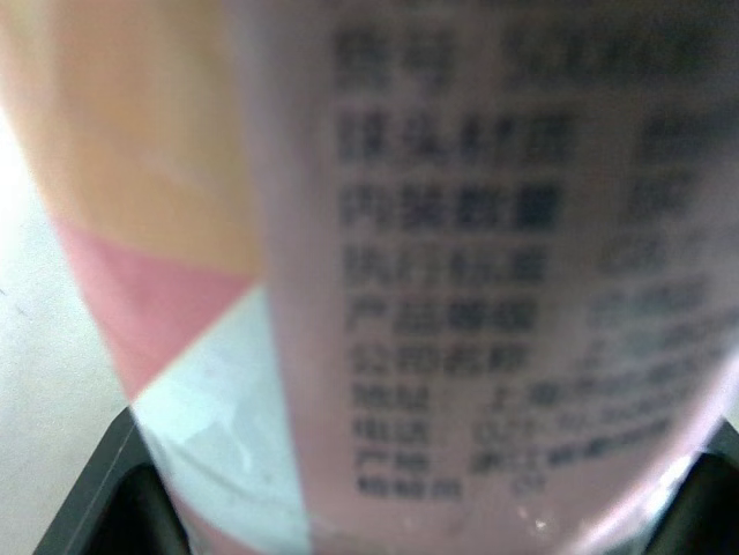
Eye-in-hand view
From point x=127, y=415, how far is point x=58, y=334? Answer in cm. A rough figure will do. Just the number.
8
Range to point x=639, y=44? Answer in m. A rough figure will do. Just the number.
0.04
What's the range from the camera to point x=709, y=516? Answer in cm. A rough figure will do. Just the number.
6
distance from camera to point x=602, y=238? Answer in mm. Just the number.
47
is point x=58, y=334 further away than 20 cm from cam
no
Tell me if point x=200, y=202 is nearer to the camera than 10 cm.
yes
